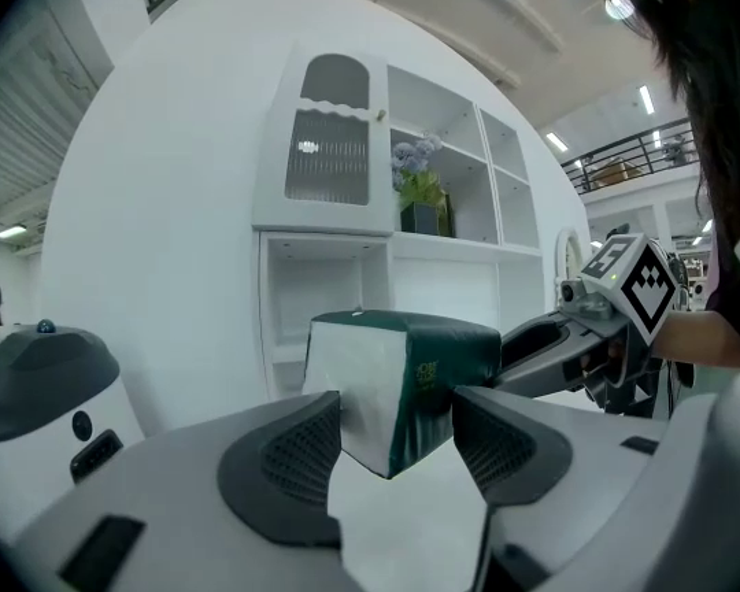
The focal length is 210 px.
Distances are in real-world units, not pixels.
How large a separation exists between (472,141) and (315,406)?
969mm

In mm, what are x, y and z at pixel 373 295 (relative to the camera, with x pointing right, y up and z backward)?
(9, 2, -578)

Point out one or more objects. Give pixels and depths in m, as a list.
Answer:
- shelf (319, 304): 0.668 m
- pack (403, 367): 0.076 m

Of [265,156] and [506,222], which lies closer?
[265,156]

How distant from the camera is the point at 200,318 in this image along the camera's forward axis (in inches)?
21.06

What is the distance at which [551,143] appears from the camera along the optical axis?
117.93 inches

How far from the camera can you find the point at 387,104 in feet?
1.513

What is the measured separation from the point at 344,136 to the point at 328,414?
56.6 centimetres

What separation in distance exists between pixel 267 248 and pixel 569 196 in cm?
247.3

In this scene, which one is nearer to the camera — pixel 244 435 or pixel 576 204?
pixel 244 435

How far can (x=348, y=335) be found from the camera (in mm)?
93

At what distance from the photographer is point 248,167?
574 millimetres

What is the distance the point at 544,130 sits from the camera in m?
2.862

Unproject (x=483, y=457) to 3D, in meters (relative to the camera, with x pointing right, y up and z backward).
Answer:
(0.042, -0.063, -0.061)

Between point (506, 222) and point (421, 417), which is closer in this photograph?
point (421, 417)

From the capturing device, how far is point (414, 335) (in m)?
0.079

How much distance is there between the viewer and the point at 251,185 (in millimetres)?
578

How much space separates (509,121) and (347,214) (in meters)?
1.680
